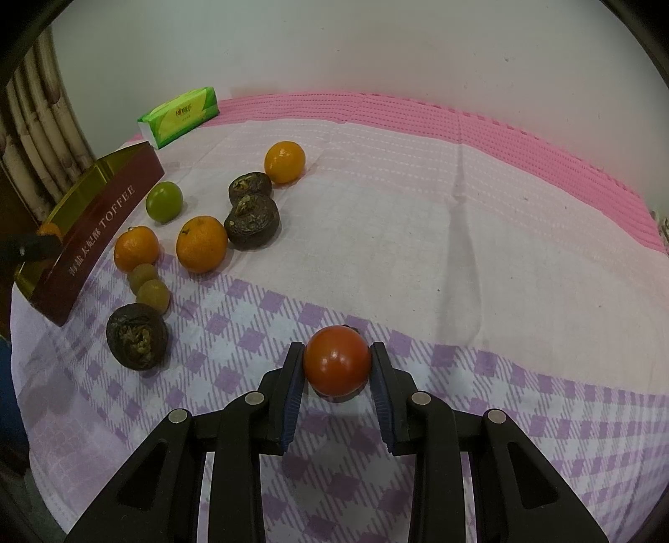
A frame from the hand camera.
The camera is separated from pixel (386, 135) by 0.26 m.
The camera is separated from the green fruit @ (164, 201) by 0.18 m.
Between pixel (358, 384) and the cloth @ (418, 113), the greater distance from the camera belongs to the cloth @ (418, 113).
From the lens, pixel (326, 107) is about 0.33 m away.
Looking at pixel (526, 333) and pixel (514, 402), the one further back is pixel (526, 333).
